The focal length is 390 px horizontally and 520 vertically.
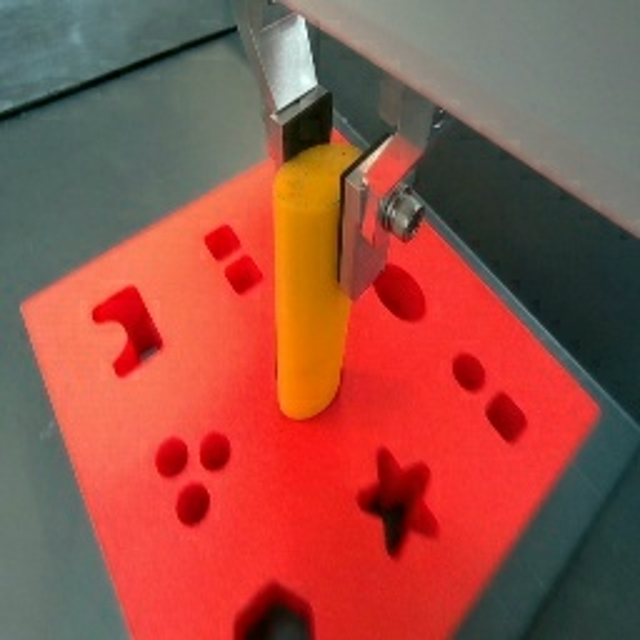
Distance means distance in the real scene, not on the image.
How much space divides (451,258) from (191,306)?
162 mm

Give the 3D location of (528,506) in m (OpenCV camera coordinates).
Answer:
(0.102, 0.066, 0.183)

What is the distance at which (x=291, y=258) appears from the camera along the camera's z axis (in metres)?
0.14

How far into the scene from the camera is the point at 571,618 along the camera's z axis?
0.20 meters

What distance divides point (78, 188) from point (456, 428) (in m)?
0.33

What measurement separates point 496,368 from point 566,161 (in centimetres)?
16.7

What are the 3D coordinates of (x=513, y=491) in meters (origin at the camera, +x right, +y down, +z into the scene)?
(0.097, 0.062, 0.186)

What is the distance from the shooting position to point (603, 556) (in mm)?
211

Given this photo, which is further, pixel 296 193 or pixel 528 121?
pixel 296 193

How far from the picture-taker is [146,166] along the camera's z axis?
34.6 cm

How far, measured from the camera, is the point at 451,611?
0.532 ft

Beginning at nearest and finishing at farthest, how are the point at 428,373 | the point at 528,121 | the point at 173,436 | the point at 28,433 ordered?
the point at 528,121, the point at 173,436, the point at 428,373, the point at 28,433

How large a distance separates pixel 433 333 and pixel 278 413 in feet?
0.31

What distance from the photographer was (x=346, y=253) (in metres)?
0.13

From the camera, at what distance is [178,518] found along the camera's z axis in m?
0.17

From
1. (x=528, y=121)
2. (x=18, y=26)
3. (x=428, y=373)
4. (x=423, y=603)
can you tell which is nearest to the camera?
(x=528, y=121)

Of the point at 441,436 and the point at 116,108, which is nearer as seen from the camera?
the point at 441,436

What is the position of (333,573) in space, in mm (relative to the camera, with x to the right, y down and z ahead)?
(9, 81, 166)

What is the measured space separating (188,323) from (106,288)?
53mm

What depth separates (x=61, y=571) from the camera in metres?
0.20

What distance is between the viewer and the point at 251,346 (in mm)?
213

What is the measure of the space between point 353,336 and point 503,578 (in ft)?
0.43
